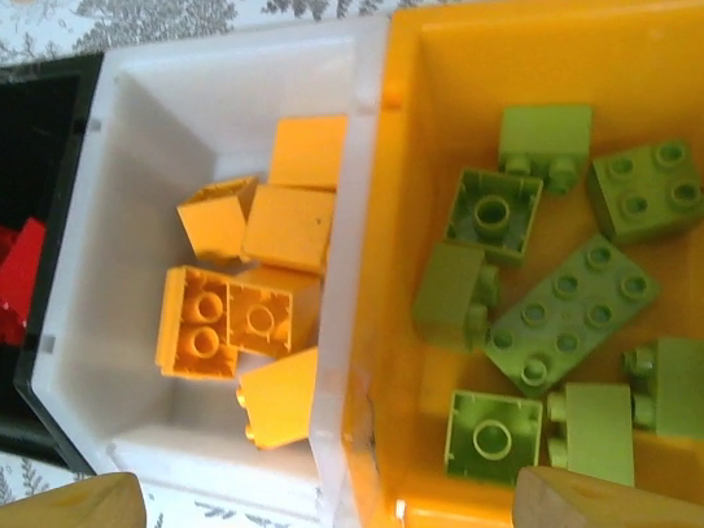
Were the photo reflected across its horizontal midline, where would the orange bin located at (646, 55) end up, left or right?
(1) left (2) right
(2) right
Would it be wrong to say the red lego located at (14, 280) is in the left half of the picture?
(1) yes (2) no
(2) no
